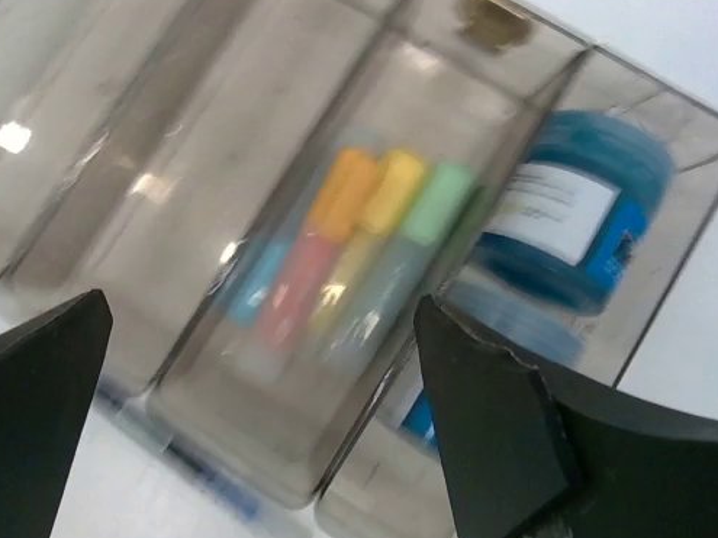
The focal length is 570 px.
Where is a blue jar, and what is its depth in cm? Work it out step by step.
Position in the image: (575, 213)
Edges: (531, 294), (622, 121)
Size in pixels = √((622 − 531)² + (294 − 121)²) = 195 px
True size ≈ 8.6 cm
Depth = focal length × true size ÷ size in pixels = 570 × 8.6 ÷ 195 = 25.1 cm
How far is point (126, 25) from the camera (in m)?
0.320
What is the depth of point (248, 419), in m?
0.292
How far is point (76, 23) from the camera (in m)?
0.322
